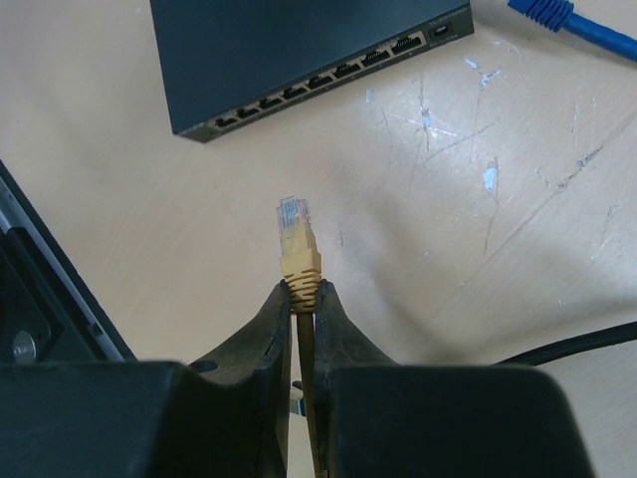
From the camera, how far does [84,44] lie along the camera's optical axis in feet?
0.95

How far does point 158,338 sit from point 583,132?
260 mm

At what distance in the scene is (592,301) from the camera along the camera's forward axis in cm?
15.5

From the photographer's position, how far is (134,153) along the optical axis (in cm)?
26.6

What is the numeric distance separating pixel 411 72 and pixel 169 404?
0.19 m

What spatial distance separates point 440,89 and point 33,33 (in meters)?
0.34

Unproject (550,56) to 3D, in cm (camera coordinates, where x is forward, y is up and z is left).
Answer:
(15.9, 7.6, -9.4)

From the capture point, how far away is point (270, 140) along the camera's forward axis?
21.9 cm

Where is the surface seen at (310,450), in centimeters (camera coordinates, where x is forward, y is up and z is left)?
(6.2, -3.3, 0.2)

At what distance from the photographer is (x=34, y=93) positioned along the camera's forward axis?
317mm

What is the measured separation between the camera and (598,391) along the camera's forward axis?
0.15 meters

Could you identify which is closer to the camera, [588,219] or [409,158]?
[588,219]

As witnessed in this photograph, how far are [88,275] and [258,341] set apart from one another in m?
0.26

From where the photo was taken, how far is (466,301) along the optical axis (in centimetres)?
17.5

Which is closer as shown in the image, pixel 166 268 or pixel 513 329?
pixel 513 329

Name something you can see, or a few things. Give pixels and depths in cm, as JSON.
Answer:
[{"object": "switch port", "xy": [320, 81], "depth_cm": 19.1}, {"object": "plug", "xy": [295, 234], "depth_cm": 14.3}, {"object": "small black box", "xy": [279, 50], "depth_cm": 18.8}]

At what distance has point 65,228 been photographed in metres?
0.30
